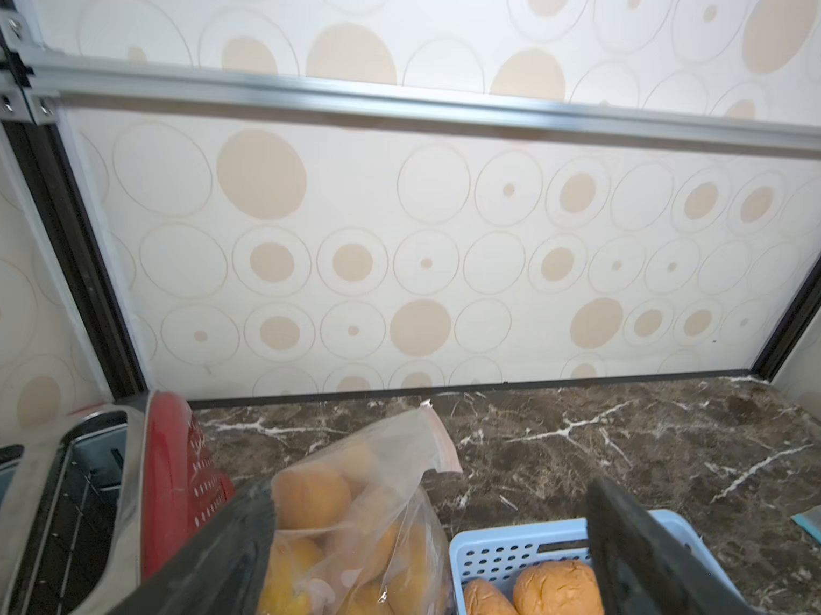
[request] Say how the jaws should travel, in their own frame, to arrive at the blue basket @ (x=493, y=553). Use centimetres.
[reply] Move the gripper 6.1 cm to the right, 28.2 cm down and 14.2 cm forward.
